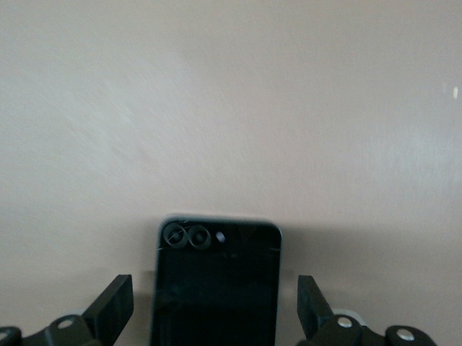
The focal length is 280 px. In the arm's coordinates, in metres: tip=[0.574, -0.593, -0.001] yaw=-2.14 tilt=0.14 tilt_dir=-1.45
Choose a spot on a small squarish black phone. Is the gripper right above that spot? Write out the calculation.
Small squarish black phone: pixel (217, 285)
Spot straight below the gripper: (215, 281)
Gap right in the image ≈ 0.001 m
Gap up in the image ≈ 0.001 m
Image right, in the arm's axes = (cos(yaw), sin(yaw)) = (cos(-2.14), sin(-2.14)) = (-0.539, -0.842)
Image up, in the arm's axes = (-sin(yaw), cos(yaw)) = (0.842, -0.539)
Move = gap right × image right + gap up × image up = 0.001 × (-0.539, -0.842) + 0.001 × (0.842, -0.539) = (0.000, -0.001) m
Goal = tip + move = (0.574, -0.593) + (0.000, -0.001) = (0.574, -0.594) m
Length of the move = √(0.000² + (-0.001)²) = 0.001 m
Lined up (within 0.02 m)? 0.001 < 0.02, so yes
